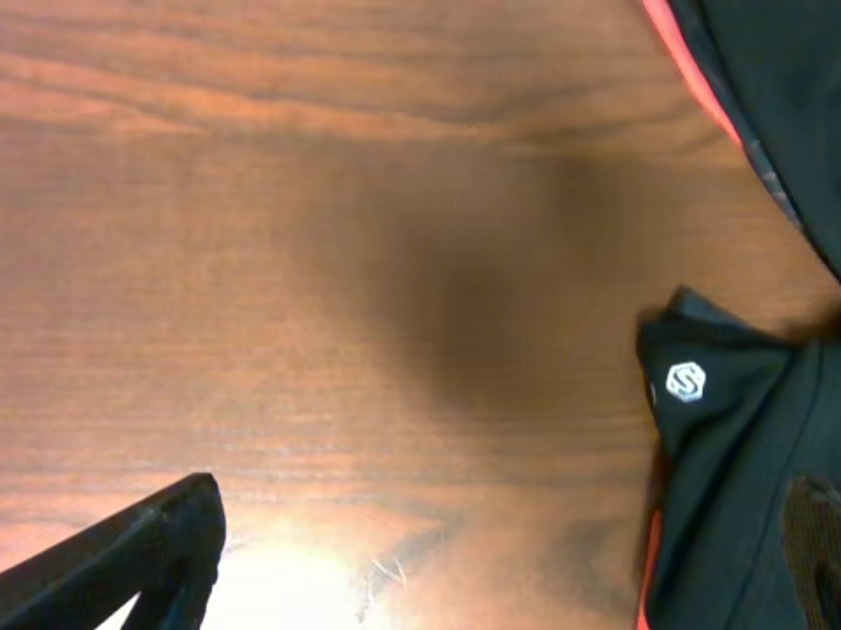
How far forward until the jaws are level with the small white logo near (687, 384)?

157 millimetres or so.

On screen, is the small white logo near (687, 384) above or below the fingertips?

In the frame, the small white logo near (687, 384) is above the fingertips.

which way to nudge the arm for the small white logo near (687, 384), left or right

I'd say right.

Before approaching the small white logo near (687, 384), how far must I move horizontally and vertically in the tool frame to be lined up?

It's 88 millimetres right and 70 millimetres down.

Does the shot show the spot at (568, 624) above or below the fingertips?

The spot at (568, 624) appears below the fingertips in the shot.

